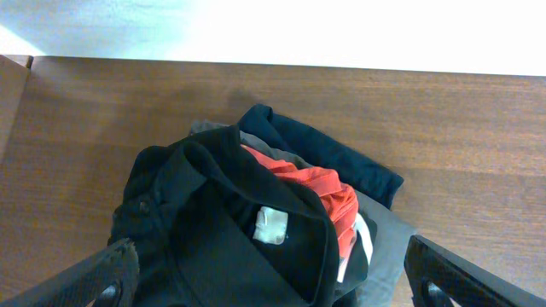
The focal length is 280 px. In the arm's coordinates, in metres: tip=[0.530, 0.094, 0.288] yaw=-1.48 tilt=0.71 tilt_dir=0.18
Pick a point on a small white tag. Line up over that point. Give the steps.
Small white tag: at (271, 218)
Spot straight below the gripper: (285, 235)
Gap right in the image ≈ -0.012 m
Gap up in the image ≈ 0.013 m
Image right, in the arm's axes = (cos(yaw), sin(yaw)) = (cos(-1.48), sin(-1.48)) = (0.091, -0.996)
Image up, in the arm's axes = (-sin(yaw), cos(yaw)) = (0.996, 0.091)
Move = gap right × image right + gap up × image up = -0.012 × (0.091, -0.996) + 0.013 × (0.996, 0.091) = (0.012, 0.013) m
Goal = tip + move = (0.530, 0.094) + (0.012, 0.013) = (0.542, 0.107) m
Distance to move = √(0.012² + 0.013²) = 0.018 m
Lined up to begin with (within 0.02 m)? 0.018 < 0.02, so yes
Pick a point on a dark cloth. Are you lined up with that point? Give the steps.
Dark cloth: at (288, 136)
Spot straight below the gripper: (285, 235)
Gap right in the image ≈ 0.000 m
Gap up in the image ≈ 0.130 m
Image right, in the arm's axes = (cos(yaw), sin(yaw)) = (cos(-1.48), sin(-1.48)) = (0.091, -0.996)
Image up, in the arm's axes = (-sin(yaw), cos(yaw)) = (0.996, 0.091)
Move = gap right × image right + gap up × image up = 0.000 × (0.091, -0.996) + 0.130 × (0.996, 0.091) = (0.129, 0.012) m
Goal = tip + move = (0.530, 0.094) + (0.129, 0.012) = (0.659, 0.106) m
Distance to move = √(0.129² + 0.012²) = 0.130 m
Lined up (within 0.02 m)? 0.130 ≥ 0.02, so no
